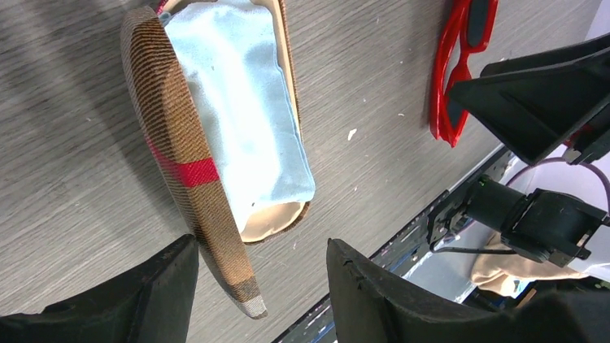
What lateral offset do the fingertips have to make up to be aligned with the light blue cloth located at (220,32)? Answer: 0.018 m to the left
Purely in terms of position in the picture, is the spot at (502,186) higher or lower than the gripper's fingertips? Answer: Higher
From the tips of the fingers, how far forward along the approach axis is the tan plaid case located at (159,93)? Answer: 0.011 m
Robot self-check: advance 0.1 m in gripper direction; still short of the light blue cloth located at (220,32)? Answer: No
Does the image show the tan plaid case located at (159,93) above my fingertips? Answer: Yes
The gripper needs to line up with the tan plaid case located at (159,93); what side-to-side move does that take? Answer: 0.030 m to the left
